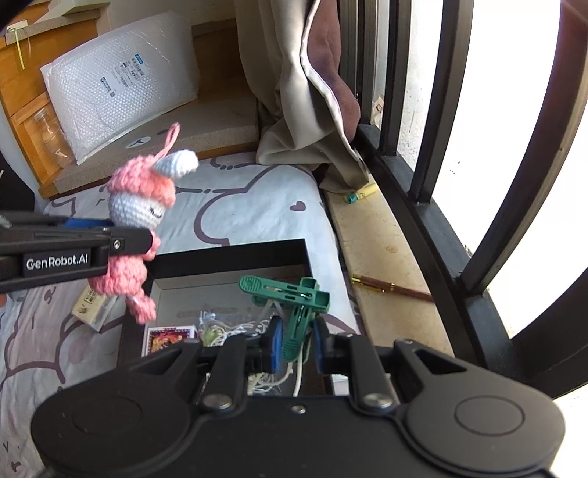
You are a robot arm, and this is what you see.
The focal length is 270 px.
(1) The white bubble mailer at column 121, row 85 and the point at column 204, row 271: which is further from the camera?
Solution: the white bubble mailer at column 121, row 85
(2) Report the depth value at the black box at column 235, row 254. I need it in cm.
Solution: ~30.5cm
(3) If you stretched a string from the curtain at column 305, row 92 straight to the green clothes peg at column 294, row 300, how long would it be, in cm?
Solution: ~37.9cm
